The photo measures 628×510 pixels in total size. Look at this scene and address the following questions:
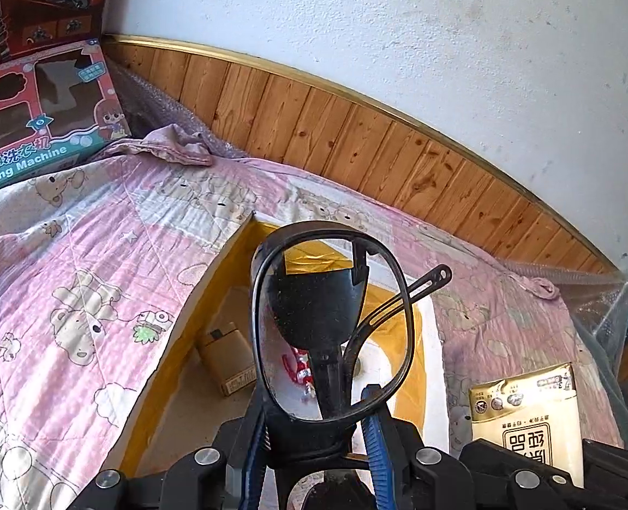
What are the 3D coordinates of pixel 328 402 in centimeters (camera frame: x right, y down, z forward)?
(0.4, 4.4, 9.4)

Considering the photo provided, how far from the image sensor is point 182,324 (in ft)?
0.804

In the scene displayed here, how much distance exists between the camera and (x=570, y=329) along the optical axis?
28.56 inches

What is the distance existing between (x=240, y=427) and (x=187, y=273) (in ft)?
1.191

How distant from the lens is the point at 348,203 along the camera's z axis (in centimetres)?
73.8

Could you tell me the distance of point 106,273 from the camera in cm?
36.4

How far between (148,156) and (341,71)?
1.357ft

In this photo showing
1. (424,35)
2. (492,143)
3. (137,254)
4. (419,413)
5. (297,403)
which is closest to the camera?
(297,403)

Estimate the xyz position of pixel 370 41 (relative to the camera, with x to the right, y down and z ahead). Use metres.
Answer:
(0.110, -0.439, 0.576)

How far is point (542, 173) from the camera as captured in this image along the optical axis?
26.84 inches

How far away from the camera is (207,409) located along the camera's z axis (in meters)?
0.287

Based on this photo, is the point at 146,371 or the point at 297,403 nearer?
the point at 297,403

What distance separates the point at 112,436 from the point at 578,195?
1062 mm

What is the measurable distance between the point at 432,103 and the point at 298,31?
0.316m

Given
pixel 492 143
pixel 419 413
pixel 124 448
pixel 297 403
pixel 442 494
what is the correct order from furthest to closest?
pixel 492 143 → pixel 419 413 → pixel 124 448 → pixel 297 403 → pixel 442 494

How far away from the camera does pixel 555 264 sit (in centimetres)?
81.7

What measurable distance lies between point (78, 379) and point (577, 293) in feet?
4.053

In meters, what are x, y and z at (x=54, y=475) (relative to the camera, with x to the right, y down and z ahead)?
(-0.224, 0.174, 0.172)

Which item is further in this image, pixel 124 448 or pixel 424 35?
pixel 424 35

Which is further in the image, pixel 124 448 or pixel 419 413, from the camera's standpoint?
pixel 419 413

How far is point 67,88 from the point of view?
459mm

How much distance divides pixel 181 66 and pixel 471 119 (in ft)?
2.098

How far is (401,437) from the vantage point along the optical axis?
0.082m
